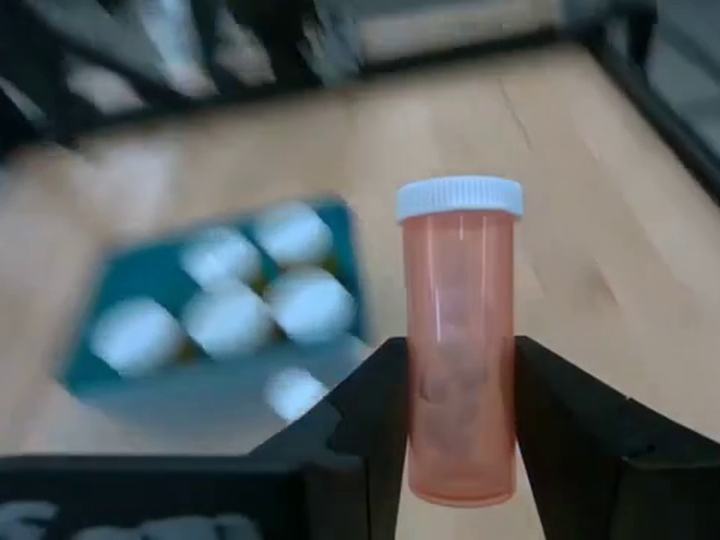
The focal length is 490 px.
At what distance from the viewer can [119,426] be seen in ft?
1.120

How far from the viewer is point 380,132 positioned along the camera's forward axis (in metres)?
0.521

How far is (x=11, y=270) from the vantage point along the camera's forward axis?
486 millimetres

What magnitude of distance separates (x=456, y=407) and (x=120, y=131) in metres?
0.666

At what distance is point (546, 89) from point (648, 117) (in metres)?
0.117

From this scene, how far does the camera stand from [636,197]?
1.249ft

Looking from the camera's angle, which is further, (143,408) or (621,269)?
(621,269)

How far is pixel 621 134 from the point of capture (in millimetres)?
439

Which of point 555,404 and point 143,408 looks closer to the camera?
point 555,404

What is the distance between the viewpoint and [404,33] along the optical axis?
0.635 metres

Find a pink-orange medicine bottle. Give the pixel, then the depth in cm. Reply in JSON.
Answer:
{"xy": [458, 353], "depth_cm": 9.5}

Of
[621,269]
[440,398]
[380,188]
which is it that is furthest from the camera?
[380,188]

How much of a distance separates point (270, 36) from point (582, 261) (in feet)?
1.452

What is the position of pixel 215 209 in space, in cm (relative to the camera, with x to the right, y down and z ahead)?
(-13.9, -5.9, 48.8)

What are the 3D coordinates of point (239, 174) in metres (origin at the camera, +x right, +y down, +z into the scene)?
(-0.124, -0.099, 0.521)

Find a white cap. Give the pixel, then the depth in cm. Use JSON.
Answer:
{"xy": [461, 198], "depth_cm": 8.9}

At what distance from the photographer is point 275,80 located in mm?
608

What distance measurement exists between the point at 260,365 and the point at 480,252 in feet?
0.693

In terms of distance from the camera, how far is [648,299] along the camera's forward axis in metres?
0.315
